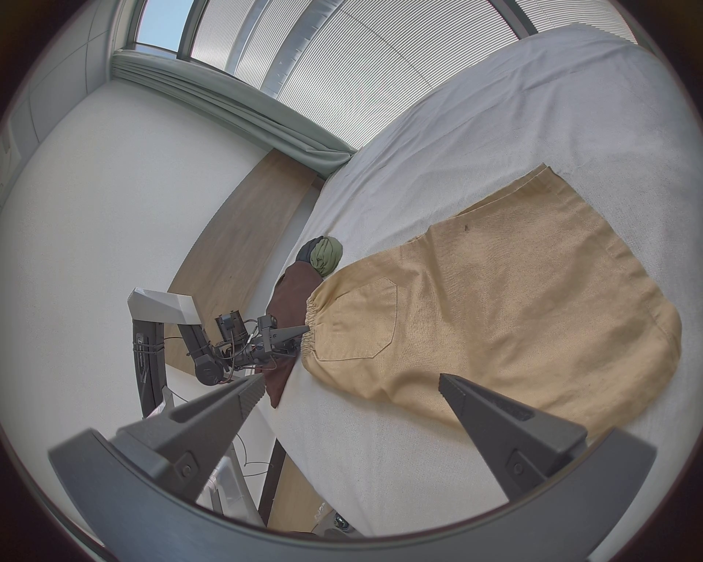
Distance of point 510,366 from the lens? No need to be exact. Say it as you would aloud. twelve centimetres
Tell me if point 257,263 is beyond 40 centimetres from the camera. yes
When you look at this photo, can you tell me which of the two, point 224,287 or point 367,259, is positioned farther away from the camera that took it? point 224,287
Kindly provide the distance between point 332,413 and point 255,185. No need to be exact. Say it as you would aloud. one hundred twenty-six centimetres
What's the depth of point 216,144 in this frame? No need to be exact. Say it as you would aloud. ninety-five centimetres
